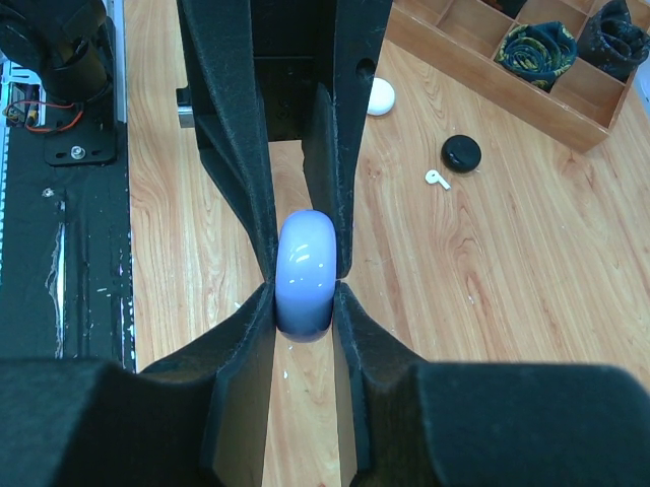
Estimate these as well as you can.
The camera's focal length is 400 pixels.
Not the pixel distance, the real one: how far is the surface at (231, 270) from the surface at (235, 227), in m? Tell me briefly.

Approximately 0.047 m.

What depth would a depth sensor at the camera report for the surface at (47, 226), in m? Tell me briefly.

The surface at (47, 226) sits about 0.394 m away.

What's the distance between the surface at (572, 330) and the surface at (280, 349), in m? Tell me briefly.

Around 0.329 m, point to point.

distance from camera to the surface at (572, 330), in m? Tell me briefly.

Its depth is about 0.444 m.

